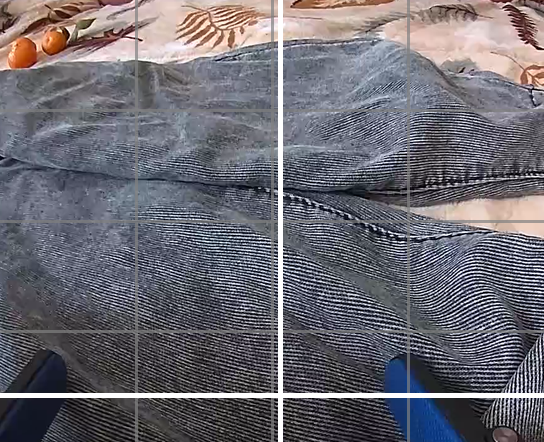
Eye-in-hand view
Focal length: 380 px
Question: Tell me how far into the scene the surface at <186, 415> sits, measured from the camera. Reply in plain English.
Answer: The range from the camera to the surface at <186, 415> is 10.8 centimetres.

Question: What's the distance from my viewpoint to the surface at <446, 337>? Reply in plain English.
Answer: The photo places the surface at <446, 337> at a depth of 12.0 centimetres.

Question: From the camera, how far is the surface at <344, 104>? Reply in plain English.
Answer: The z-distance from the camera to the surface at <344, 104> is 21.4 centimetres.

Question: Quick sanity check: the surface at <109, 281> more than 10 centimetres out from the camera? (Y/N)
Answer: Y.

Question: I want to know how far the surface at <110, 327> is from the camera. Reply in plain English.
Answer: The scene depth at the surface at <110, 327> is 12.8 centimetres.

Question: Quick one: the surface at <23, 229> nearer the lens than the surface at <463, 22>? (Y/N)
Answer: Y.

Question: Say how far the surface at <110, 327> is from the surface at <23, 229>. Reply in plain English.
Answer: The real-world distance between the surface at <110, 327> and the surface at <23, 229> is approximately 8.3 centimetres.

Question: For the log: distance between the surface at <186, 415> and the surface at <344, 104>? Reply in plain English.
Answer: The surface at <186, 415> and the surface at <344, 104> sit about 18.1 centimetres from each other.

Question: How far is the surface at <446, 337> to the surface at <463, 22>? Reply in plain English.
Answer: The surface at <446, 337> and the surface at <463, 22> are 42.3 centimetres apart.

